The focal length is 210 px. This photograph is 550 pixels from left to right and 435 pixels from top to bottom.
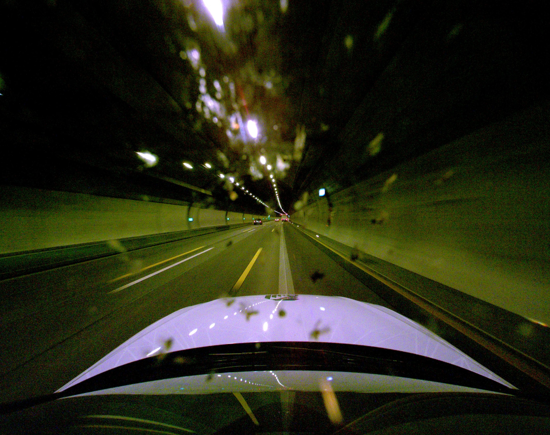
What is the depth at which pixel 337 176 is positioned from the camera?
457 inches

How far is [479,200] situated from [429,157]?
1.54m

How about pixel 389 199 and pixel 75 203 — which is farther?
pixel 75 203

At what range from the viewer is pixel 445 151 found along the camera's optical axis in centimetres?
447

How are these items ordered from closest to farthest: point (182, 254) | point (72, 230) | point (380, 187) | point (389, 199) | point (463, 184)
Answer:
point (463, 184)
point (389, 199)
point (380, 187)
point (182, 254)
point (72, 230)

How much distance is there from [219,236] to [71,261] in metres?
10.6

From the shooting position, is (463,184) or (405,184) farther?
(405,184)

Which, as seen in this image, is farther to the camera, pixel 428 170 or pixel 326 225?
pixel 326 225

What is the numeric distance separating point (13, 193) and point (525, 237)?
1681 cm

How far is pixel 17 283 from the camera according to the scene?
5010 millimetres

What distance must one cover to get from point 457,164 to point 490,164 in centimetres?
65

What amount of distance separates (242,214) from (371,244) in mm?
58335

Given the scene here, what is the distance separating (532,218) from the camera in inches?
119

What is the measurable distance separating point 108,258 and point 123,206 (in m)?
9.50

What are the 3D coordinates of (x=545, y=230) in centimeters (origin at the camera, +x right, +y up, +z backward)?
(372, -20, -287)

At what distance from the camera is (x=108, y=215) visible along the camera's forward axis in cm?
1444

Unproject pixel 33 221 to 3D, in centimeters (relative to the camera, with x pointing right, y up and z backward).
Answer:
(-1200, -24, -1005)

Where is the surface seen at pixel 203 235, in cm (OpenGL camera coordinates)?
(-702, -173, -1906)

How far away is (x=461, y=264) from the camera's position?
4.03 meters

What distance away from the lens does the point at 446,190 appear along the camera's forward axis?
4.61 metres

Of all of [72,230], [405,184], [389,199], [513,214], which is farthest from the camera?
[72,230]

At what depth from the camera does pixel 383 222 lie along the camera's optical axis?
24.2 feet

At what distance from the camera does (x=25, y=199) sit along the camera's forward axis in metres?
9.70
